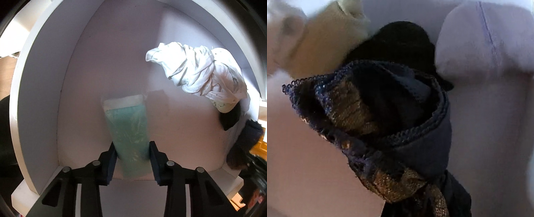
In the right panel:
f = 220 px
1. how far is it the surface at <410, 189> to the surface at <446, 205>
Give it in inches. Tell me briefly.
The surface at <446, 205> lies at a distance from the surface at <410, 189> of about 0.7 in.
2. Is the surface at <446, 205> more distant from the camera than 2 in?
Yes.
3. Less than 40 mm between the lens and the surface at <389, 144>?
No.
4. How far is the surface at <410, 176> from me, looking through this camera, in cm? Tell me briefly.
From the viewpoint of this photo, the surface at <410, 176> is 7.6 cm away.
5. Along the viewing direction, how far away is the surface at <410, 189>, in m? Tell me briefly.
From the viewpoint of this photo, the surface at <410, 189> is 0.076 m away.
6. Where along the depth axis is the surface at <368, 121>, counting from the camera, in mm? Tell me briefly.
The surface at <368, 121> appears at a camera distance of 77 mm.
